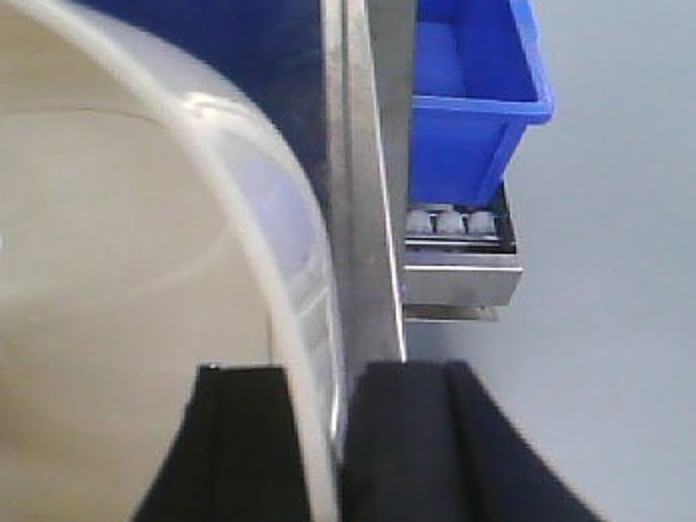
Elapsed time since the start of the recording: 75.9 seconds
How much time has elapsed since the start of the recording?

75.9 seconds

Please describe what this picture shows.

The picture shows a large, pale, round-rimmed object close to the camera on the left, with dark gripper fingers at the bottom, a metal frame, and a blue plastic crate above a metal roller track over a grey floor.

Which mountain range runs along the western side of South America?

The Andes

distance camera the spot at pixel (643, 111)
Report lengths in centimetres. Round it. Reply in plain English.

Depth: 153 centimeters.

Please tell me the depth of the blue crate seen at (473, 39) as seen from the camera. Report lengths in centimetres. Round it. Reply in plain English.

It's about 121 centimeters away.

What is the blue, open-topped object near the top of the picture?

A plastic crate

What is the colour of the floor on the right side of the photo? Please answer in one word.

Grey

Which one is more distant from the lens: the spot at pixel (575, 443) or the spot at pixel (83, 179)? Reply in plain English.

The spot at pixel (575, 443), I'd say.

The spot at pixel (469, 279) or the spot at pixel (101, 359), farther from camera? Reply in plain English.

The farther one is the spot at pixel (469, 279).

